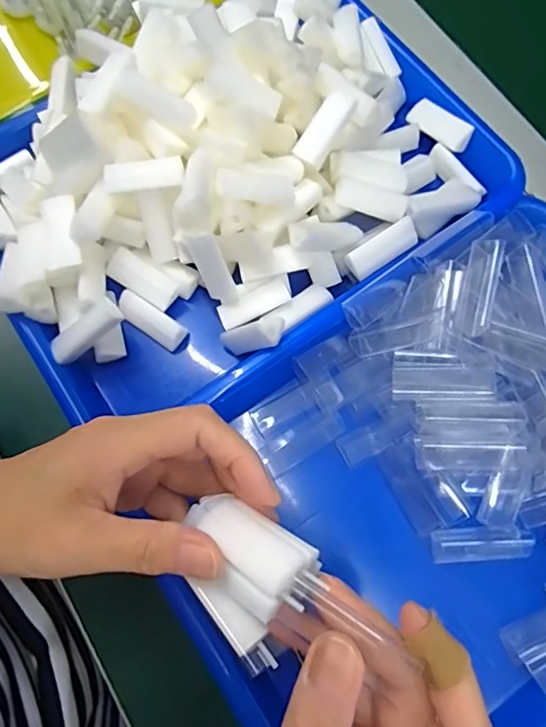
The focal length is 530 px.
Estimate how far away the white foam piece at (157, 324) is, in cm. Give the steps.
Endpoints: (119, 298), (182, 342)
Physical span ≈ 4.9 cm
Span in pixels = √((182 - 119)² + (342 - 298)²) = 77 px
Depth = focal length × physical span / span in pixels = 530 × 4.9 / 77 = 33.7 cm
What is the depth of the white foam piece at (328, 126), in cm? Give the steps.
Endpoints: (347, 93), (304, 163)
Physical span ≈ 5.0 cm
Span in pixels = √((347 - 304)² + (163 - 93)²) = 82 px
Depth = focal length × physical span / span in pixels = 530 × 5.0 / 82 = 32.3 cm
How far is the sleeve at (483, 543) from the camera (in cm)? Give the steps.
Endpoints: (431, 547), (535, 540)
Physical span ≈ 5.9 cm
Span in pixels = √((535 - 431)² + (547 - 540)²) = 104 px
Depth = focal length × physical span / span in pixels = 530 × 5.9 / 104 = 30.1 cm
